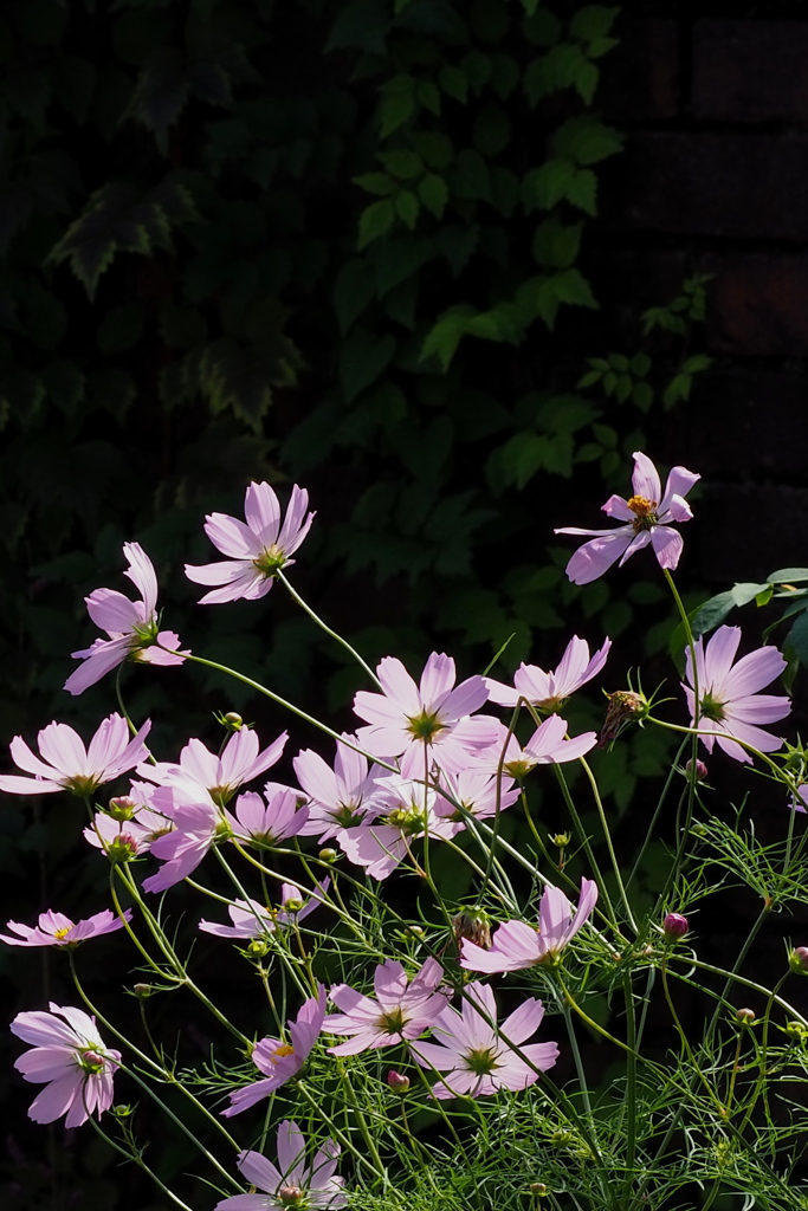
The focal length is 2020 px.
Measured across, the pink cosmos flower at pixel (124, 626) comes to 0.071 metres.
